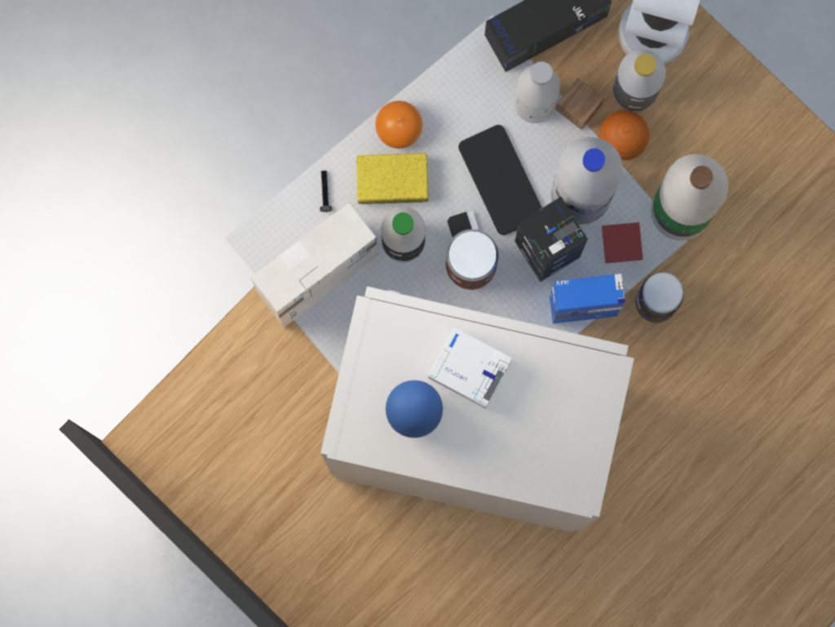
<question>What's the depth of the phone located at x=499, y=178 in this frame? Use cm. Reply in plain English.</question>
<answer>422 centimeters.</answer>
<question>What's the length of the vector from the phone located at x=499, y=178 to the jar located at x=659, y=297? Use cm. Reply in plain English.</question>
<answer>About 31 centimeters, straight-line.</answer>
<question>Find the depth of the jar located at x=659, y=297. Use cm. Reply in plain English.</question>
<answer>Roughly 409 centimeters from the viewpoint.</answer>
<question>how far is it the box located at x=470, y=367 to the point at x=558, y=423
Use cm. Reply in plain English.</question>
<answer>14 centimeters or so.</answer>
<question>What is the Euclidean distance between the point at x=699, y=487 and the point at x=372, y=313? Use cm. Reply in plain English.</question>
<answer>My estimate is 69 centimeters.</answer>
<question>The box located at x=470, y=367 is less than 200 centimeters from camera, true? Return a boolean.</question>
<answer>False</answer>
